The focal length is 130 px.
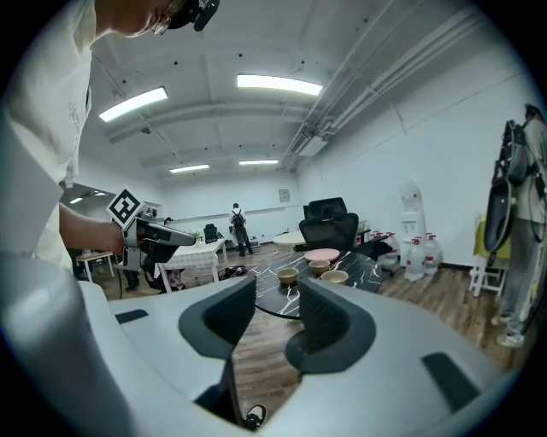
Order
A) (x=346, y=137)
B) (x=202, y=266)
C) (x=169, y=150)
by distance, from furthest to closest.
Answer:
(x=169, y=150) → (x=346, y=137) → (x=202, y=266)

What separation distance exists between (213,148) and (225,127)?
3.356 feet

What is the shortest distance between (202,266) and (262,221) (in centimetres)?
378.2

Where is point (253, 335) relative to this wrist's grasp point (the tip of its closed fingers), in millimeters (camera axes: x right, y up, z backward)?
(-194, -1048, -837)

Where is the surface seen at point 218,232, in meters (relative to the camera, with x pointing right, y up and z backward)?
(-2.221, -0.627, -4.815)

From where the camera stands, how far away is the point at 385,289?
1.180 meters

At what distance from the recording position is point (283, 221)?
17.441ft

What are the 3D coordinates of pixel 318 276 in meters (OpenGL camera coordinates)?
(0.227, -0.312, -0.625)

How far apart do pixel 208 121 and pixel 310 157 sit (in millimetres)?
3268

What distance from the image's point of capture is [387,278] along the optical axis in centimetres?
136.4

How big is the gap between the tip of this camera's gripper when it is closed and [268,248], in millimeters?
4437

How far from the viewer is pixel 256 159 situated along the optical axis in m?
3.634

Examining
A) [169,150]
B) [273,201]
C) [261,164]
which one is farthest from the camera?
[273,201]

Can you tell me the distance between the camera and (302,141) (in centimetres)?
297.2

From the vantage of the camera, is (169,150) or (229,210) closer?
(169,150)

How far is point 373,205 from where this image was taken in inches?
84.56

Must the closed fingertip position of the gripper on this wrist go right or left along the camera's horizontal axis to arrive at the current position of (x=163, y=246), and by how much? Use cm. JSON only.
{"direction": "left", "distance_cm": 22.6}

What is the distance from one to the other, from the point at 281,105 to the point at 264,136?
1269 mm

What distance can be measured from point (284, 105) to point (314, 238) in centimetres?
281.1

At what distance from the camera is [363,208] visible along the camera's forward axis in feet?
7.887

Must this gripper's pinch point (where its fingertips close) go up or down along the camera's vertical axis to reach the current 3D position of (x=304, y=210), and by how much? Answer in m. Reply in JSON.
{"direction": "up", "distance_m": 0.185}

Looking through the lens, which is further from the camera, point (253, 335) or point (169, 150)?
point (169, 150)

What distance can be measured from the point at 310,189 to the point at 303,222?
3628 mm

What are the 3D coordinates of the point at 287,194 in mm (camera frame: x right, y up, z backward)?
(526, 945, -5357)

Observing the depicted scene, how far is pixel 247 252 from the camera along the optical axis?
4308 millimetres

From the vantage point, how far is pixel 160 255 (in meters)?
0.220

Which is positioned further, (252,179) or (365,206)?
(252,179)
